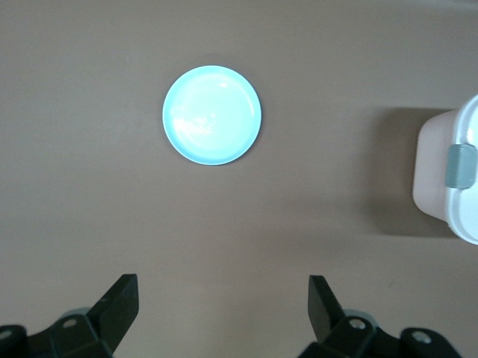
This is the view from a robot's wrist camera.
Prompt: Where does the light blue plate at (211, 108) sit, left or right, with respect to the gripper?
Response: Left.

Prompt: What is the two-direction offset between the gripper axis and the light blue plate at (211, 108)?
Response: Left by 4.7 centimeters; up by 16.9 centimeters.

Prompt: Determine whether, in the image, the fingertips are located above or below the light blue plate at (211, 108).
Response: Below.

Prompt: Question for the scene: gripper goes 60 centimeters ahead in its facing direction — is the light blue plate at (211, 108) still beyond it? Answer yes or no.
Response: No.

